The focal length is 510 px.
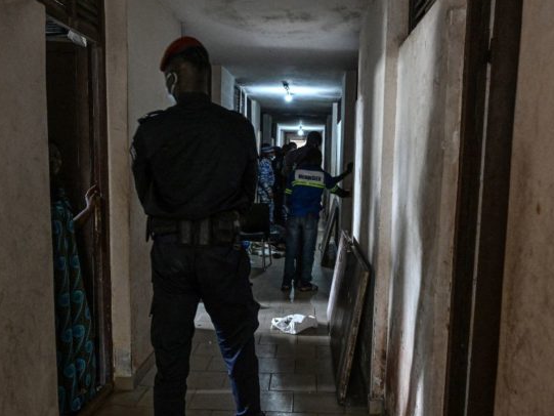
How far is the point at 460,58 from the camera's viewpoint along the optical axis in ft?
5.09

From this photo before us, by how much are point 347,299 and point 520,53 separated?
246 cm

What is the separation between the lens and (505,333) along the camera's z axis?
1.28 m

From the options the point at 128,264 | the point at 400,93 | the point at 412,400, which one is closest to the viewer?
the point at 412,400

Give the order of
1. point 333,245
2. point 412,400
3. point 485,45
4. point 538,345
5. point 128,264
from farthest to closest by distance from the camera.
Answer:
point 333,245 > point 128,264 > point 412,400 > point 485,45 > point 538,345

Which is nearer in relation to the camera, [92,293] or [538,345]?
[538,345]

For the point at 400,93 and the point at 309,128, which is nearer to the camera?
the point at 400,93

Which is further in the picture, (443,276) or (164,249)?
(164,249)

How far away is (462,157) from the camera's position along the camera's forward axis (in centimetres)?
152

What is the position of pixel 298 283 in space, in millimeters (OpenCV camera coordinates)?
(241, 842, 5697)

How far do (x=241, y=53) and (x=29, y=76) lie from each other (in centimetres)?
417

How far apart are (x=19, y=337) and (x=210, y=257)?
79 centimetres

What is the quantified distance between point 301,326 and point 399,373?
1.96m

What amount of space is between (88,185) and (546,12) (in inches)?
99.6

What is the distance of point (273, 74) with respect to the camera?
278 inches

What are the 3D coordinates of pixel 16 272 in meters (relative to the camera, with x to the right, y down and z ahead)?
(-0.93, 0.23, 1.82)

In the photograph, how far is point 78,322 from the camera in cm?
267

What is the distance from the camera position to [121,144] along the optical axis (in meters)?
2.99

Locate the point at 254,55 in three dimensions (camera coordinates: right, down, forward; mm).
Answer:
(-260, -1762, 5927)

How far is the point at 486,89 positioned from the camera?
140 cm

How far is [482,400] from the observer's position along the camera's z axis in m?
1.41

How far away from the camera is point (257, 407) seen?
2.50 m

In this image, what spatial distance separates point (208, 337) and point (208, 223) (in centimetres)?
214
